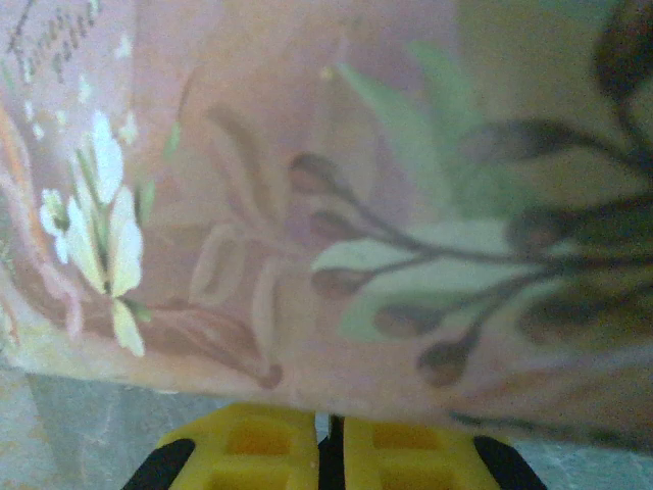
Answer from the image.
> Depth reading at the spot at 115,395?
around 30.3 cm
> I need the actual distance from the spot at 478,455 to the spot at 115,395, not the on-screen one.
around 32.0 cm
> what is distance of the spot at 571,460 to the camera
around 10.6 cm
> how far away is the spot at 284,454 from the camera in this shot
around 6.4 cm
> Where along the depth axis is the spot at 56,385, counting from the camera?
around 39.7 cm
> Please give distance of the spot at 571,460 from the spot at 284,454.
around 8.7 cm
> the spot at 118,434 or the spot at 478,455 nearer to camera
the spot at 478,455
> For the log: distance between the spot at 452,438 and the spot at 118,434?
around 34.0 cm
